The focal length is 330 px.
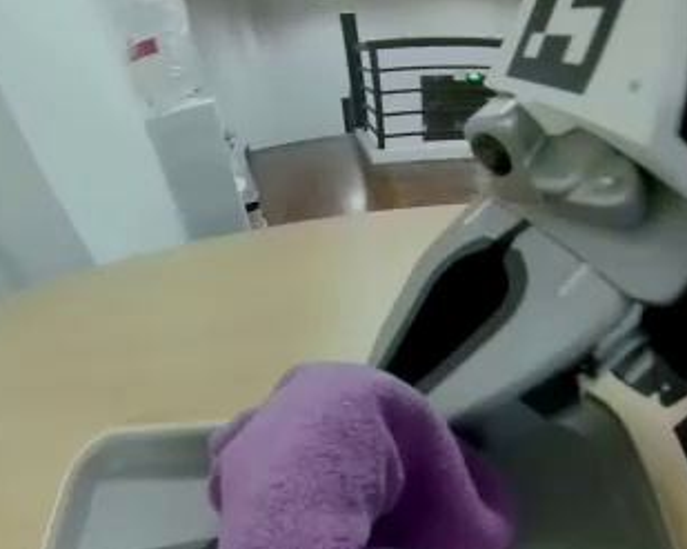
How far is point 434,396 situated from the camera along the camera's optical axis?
109 mm

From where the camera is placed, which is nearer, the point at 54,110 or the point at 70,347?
the point at 70,347

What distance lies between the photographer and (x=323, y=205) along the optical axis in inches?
96.74

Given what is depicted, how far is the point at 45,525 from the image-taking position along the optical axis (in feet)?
0.342

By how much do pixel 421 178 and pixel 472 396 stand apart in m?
2.797

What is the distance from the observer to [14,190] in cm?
56.6

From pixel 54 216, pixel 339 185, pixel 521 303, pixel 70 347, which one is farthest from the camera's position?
pixel 339 185

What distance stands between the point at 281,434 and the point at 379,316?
0.496 ft

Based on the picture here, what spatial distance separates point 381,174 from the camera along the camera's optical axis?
9.396ft

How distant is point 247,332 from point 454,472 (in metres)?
0.167

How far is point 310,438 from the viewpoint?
8.6cm

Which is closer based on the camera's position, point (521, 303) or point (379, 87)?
point (521, 303)

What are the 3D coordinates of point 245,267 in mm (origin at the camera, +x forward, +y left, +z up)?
(297, 86, 8)

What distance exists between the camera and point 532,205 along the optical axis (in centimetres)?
12.2

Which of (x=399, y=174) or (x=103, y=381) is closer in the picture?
(x=103, y=381)

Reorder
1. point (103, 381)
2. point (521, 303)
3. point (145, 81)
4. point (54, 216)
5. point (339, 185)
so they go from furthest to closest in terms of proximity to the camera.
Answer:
point (339, 185) > point (145, 81) > point (54, 216) > point (103, 381) > point (521, 303)

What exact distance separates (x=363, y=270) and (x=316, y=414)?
0.192 meters

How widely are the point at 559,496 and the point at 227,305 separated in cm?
24.3

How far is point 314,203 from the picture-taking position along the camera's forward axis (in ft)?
8.242

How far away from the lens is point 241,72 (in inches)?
142.57

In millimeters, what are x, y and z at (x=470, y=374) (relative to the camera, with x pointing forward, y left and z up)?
(103, -41, -30)

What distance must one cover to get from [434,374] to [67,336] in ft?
1.045

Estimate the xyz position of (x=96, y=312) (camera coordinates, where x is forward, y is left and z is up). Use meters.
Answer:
(0.272, 0.238, -0.024)
